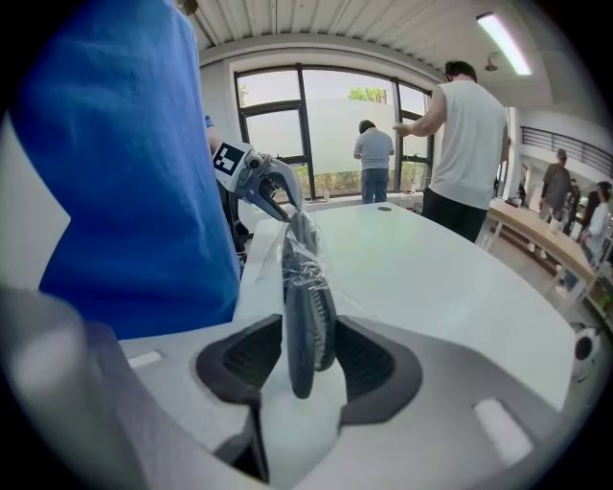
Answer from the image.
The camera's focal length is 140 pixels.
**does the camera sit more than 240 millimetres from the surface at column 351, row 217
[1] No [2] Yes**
2

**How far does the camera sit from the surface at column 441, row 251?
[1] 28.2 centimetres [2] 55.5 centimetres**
1

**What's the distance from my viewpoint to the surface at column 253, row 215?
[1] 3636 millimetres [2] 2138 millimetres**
2

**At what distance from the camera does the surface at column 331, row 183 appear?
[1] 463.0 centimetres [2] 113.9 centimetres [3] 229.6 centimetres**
3

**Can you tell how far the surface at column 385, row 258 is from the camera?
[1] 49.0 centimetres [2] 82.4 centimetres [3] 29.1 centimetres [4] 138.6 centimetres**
3

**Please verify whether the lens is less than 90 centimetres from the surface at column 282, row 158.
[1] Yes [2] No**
2

